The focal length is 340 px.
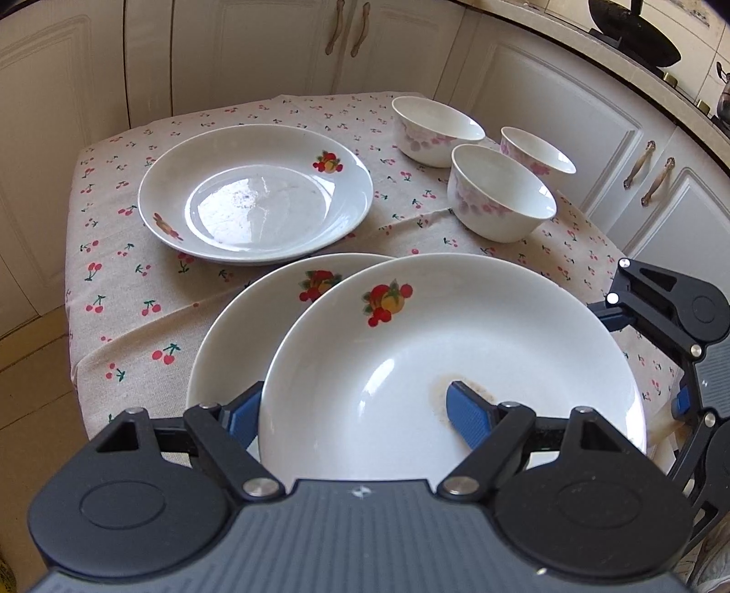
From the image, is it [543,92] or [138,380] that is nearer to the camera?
[138,380]

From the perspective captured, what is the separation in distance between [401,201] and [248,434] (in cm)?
24.7

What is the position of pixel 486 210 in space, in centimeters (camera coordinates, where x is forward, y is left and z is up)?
(25.3, -10.0, 7.7)

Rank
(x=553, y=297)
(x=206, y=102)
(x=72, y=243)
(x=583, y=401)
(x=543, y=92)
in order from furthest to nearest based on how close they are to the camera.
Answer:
1. (x=543, y=92)
2. (x=206, y=102)
3. (x=72, y=243)
4. (x=553, y=297)
5. (x=583, y=401)

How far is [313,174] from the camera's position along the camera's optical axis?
0.939 ft

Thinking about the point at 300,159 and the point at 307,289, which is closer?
the point at 307,289

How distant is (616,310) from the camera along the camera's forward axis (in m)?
0.15

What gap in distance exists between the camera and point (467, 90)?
79.5 cm

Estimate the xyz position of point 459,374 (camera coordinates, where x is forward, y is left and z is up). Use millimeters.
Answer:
(167, -50, -35)

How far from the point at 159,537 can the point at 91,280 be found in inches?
8.66

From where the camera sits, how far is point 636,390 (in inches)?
4.90

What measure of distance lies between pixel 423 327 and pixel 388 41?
0.80 m

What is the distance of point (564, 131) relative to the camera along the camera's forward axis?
2.103 ft

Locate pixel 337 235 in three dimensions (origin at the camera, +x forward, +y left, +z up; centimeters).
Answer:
(20.8, 1.5, 4.4)

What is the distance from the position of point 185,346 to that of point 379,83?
0.83m

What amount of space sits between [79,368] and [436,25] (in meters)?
1.00

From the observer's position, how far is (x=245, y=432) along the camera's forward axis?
4.34 inches

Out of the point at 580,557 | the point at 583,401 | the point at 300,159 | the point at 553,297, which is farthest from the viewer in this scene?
the point at 300,159

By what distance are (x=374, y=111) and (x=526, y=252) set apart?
297 mm

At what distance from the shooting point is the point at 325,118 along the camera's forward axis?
0.38m

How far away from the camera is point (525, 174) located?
11.72 inches

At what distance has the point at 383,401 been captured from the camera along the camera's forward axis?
157 mm

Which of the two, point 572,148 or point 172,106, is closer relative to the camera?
point 172,106
